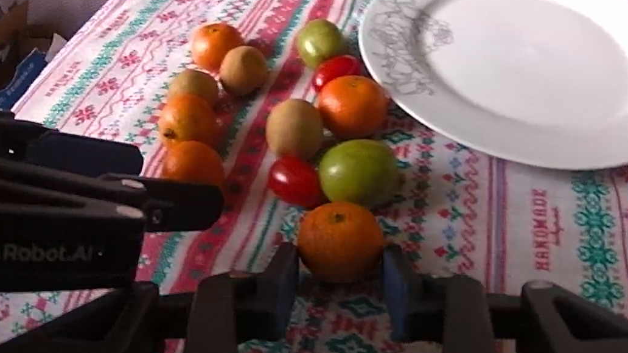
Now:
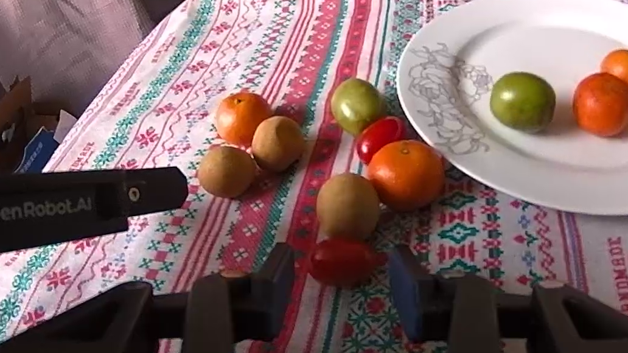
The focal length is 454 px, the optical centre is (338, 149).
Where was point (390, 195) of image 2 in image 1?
[335, 122]
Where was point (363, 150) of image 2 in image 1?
[317, 82]
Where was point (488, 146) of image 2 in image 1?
[433, 91]
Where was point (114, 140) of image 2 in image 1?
[99, 60]
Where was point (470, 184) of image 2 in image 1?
[411, 124]
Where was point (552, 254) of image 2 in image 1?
[476, 195]
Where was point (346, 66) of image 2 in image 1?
[319, 8]
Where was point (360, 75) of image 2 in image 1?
[330, 18]
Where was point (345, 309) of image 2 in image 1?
[279, 216]
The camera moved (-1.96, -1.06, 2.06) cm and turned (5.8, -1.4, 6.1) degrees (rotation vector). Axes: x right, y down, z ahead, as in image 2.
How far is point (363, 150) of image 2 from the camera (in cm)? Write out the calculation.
Match in image 1: (317, 82)
Lens distortion: small
With the camera's turn undone = (317, 82) rotated by (-5.8, 1.4, -6.1) degrees = (324, 130)
Disparity in x = 324 - 363 = -39 px
Pixels from centre = 324 - 338 = -14 px
Depth = (focal length * move right - pixels from centre * move ahead) / disparity = (454 * (-1.96) - (-14) * 2.06) / (-39) = (-889.84 - (-28.84)) / (-39) = -861 / (-39) = 22.1 cm
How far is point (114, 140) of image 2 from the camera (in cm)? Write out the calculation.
Match in image 1: (99, 60)
Lens distortion: too large to triangulate
Estimated depth ≈ 29.1 cm
